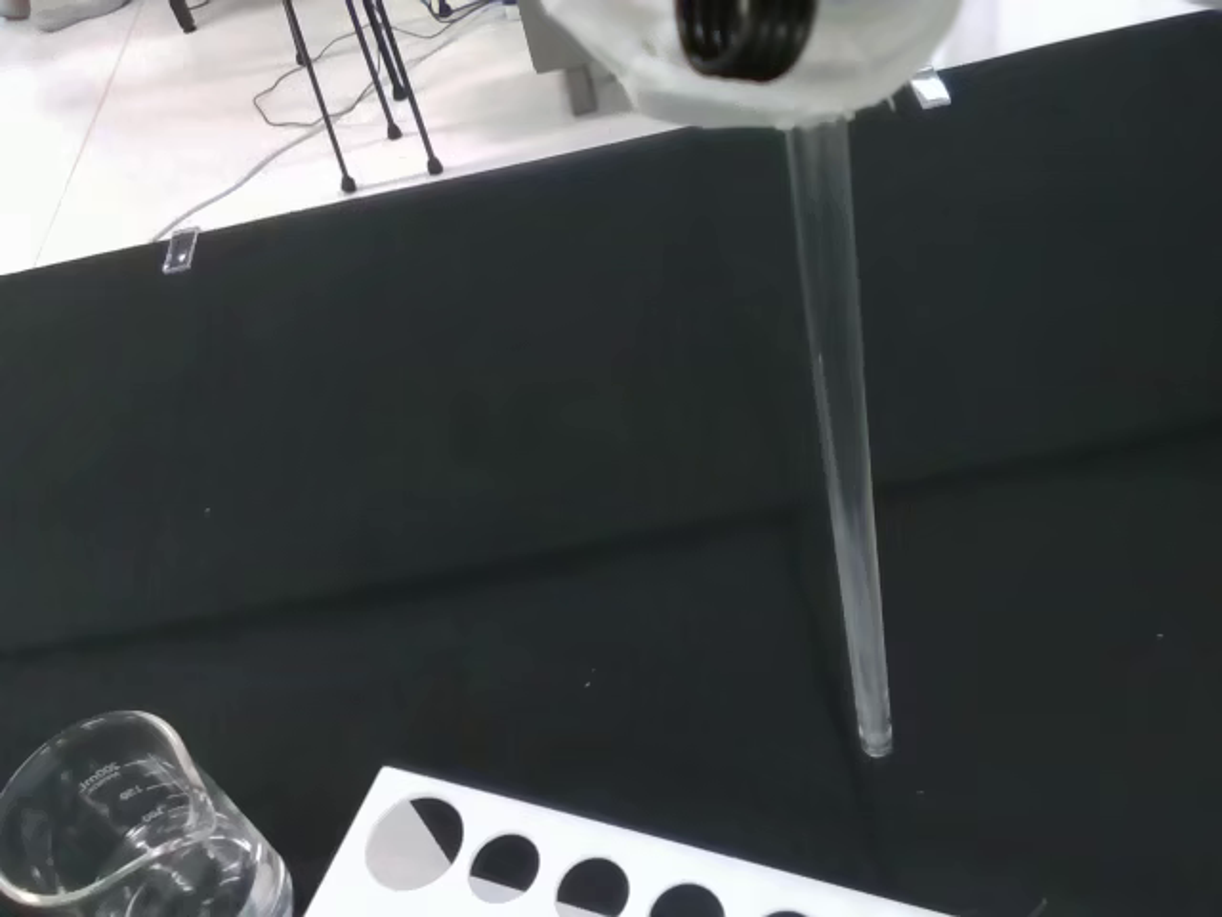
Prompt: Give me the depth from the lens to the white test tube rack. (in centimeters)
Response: ~36.7 centimeters

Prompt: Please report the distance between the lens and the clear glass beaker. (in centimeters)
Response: ~43.1 centimeters

